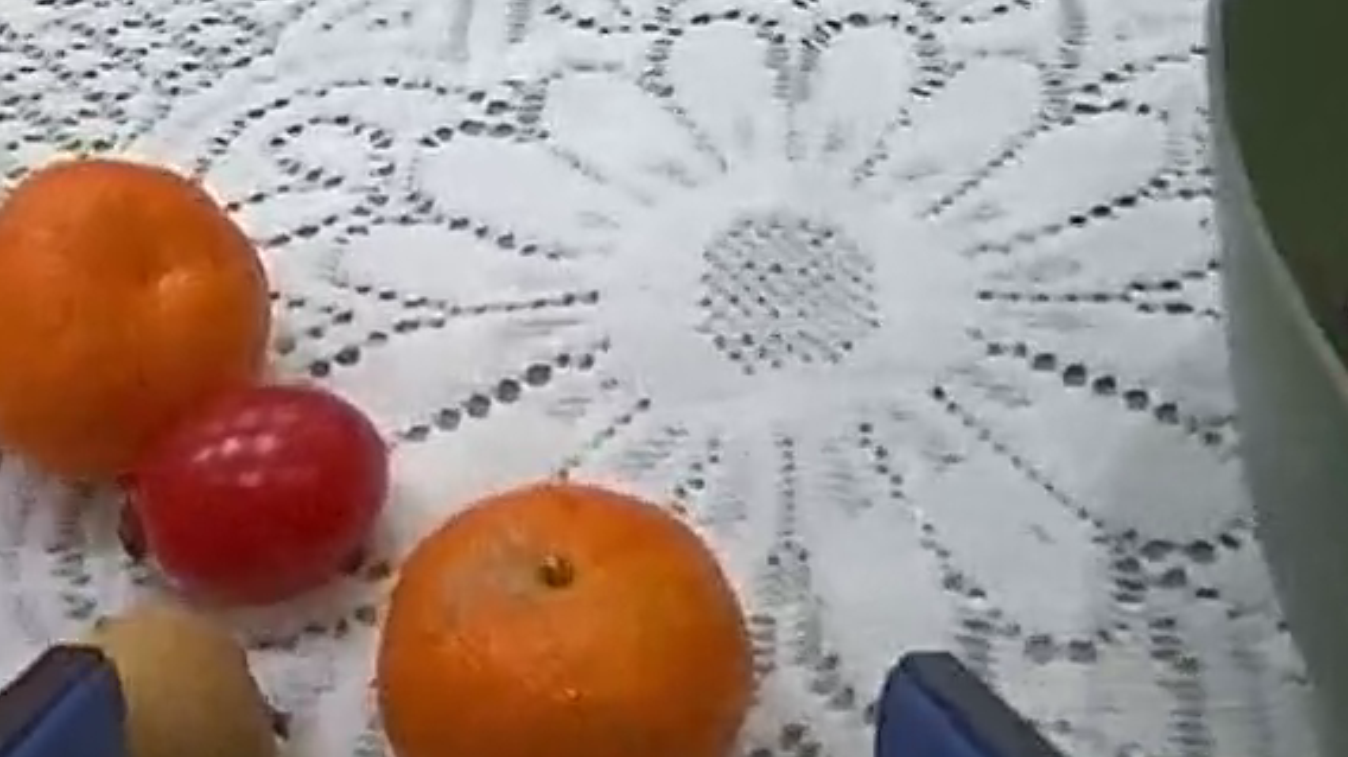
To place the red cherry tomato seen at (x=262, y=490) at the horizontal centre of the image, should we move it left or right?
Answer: right
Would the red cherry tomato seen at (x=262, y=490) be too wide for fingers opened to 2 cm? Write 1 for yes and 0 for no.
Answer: 1
